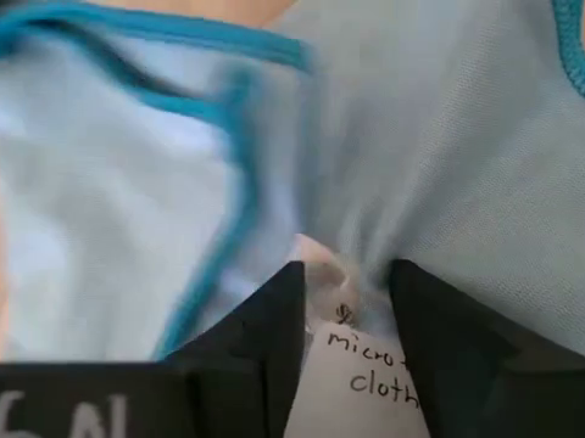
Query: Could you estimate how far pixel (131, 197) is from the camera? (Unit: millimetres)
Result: That's 144 mm.
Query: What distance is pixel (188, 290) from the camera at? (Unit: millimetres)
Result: It's about 130 mm away.
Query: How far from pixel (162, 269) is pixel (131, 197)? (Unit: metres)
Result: Estimated: 0.029 m.
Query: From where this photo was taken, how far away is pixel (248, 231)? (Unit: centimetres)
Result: Approximately 12.8 cm.
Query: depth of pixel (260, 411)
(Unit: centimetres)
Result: Roughly 5.8 cm.
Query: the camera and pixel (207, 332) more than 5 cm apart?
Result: yes
